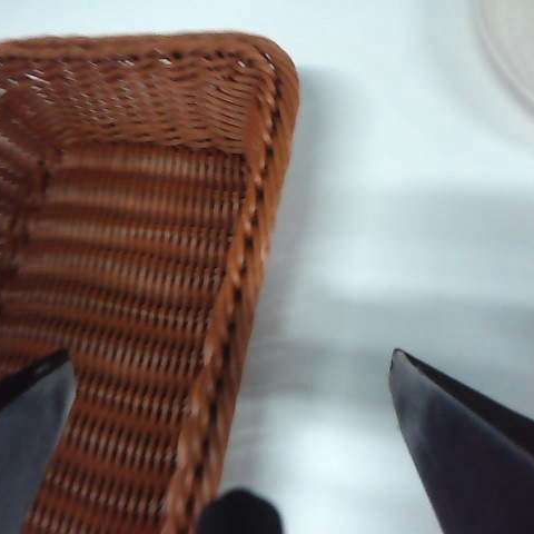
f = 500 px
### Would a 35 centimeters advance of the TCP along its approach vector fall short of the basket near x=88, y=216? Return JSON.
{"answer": false}

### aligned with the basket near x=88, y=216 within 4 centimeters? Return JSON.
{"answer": false}

